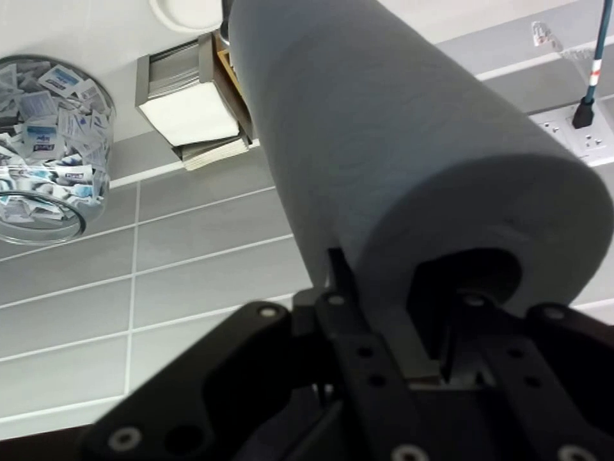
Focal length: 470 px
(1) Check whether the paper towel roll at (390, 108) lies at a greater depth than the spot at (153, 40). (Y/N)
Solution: N
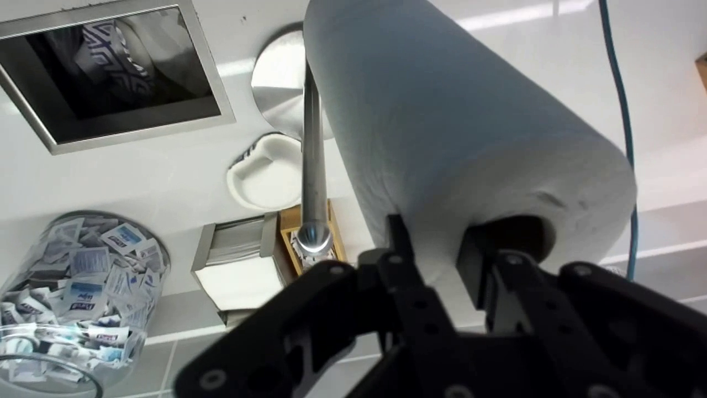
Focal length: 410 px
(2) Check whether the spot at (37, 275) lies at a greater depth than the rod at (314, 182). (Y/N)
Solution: Y
